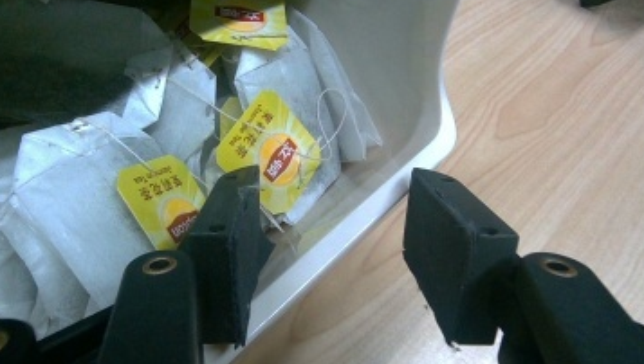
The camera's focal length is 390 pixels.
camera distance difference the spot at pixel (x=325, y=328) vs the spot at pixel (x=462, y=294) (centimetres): 6.5
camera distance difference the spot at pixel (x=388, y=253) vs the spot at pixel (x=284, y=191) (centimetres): 3.2
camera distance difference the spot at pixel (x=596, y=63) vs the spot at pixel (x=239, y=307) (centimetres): 18.4
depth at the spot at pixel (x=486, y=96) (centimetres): 22.7
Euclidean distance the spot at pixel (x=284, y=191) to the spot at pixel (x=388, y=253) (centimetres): 5.8
